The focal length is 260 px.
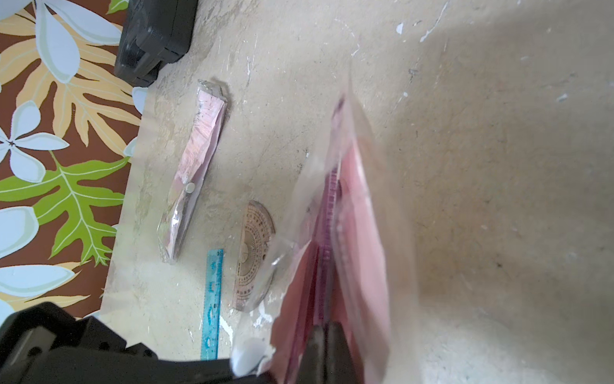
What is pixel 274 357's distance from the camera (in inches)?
3.72

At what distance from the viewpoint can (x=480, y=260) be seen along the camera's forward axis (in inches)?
4.93

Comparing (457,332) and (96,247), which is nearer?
(457,332)

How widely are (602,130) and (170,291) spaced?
0.432 meters

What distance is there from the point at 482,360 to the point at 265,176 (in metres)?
0.206

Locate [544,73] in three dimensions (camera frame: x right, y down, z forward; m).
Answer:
(0.115, -0.053, 0.119)

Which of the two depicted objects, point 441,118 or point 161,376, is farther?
point 441,118

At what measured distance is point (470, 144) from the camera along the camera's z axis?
0.136 m

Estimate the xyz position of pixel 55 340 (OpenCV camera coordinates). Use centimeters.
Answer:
(-11.2, 6.1, 12.3)

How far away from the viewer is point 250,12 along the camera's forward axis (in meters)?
0.335

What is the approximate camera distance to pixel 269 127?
0.267 metres

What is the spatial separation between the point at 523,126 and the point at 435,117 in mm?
43

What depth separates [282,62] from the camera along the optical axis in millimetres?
269

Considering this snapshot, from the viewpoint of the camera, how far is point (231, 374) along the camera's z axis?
9.7 cm

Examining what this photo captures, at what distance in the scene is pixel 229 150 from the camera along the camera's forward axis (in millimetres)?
316

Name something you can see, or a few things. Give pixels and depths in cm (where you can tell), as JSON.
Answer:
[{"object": "blue-green ruler", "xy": [213, 302], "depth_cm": 28.5}, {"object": "clear protractor", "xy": [253, 257]}]

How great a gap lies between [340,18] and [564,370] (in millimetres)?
250
